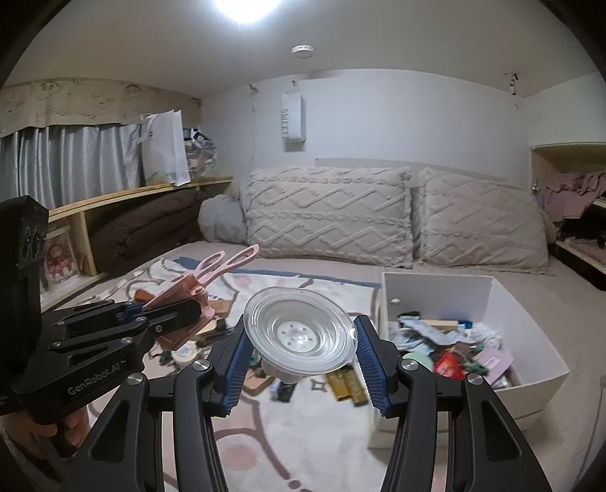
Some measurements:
camera range to the spot at (319, 449) (centimeters): 21.7
camera range to the spot at (295, 153) (centimeters): 127.8
camera range to the spot at (294, 405) (centimeters): 28.8
camera range to the spot at (461, 186) (centimeters): 74.6
camera range to the spot at (343, 381) (centimeters): 32.4
